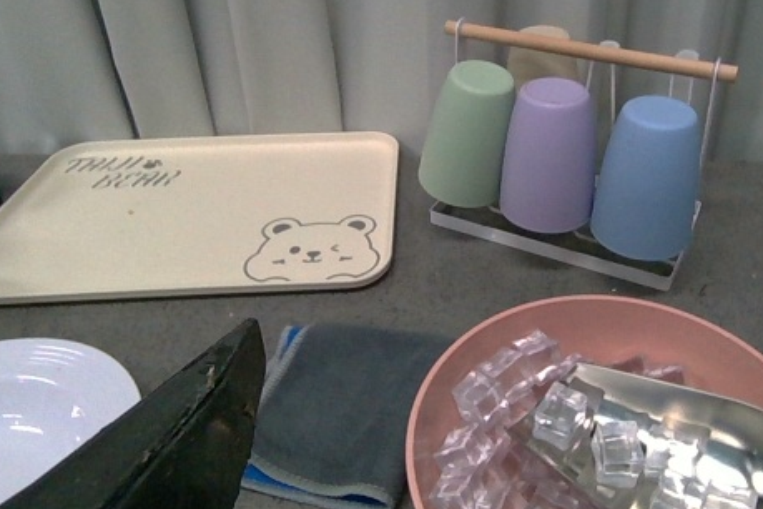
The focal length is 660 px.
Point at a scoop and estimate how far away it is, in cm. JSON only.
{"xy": [684, 464], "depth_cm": 31.0}
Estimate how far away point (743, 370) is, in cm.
35.5
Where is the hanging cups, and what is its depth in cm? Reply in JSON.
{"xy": [549, 155], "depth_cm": 49.9}
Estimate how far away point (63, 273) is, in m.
0.570
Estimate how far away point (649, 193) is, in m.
0.473
